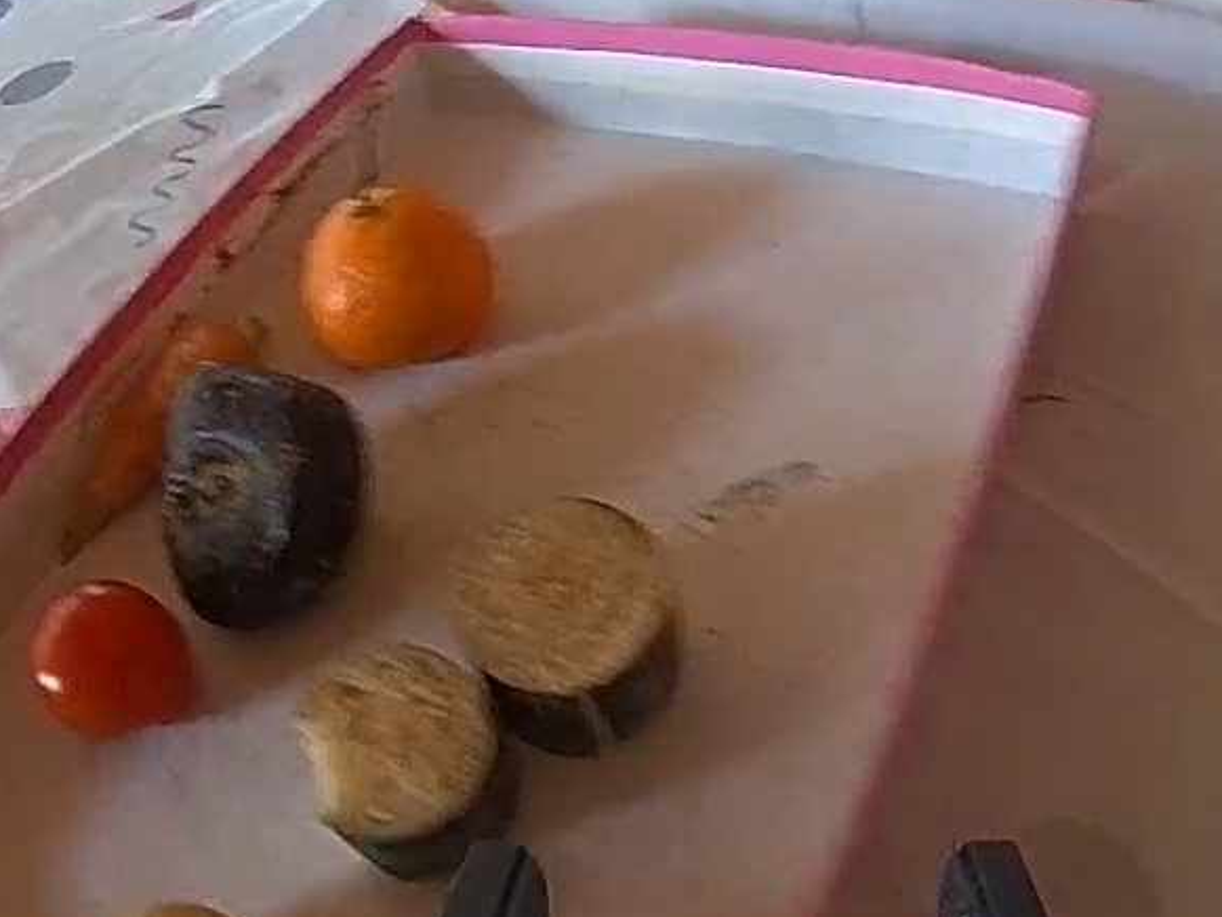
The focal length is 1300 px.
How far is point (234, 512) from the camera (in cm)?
22.5
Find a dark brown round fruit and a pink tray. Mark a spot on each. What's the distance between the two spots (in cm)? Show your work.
Dark brown round fruit: at (270, 461), depth ≈ 22.3 cm
Pink tray: at (772, 263), depth ≈ 28.6 cm
Gap in the image plane ≈ 10.4 cm
Depth gap = 28.6 - 22.3 = 6.3 cm
Total distance = sqrt(gap in the image plane^2 + depth gap^2) = sqrt(10.4^2 + 6.3^2) = 12.2 cm
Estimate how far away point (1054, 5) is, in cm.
31.5
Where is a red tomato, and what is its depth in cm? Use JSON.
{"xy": [108, 653], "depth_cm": 21.2}
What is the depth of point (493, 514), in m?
0.249
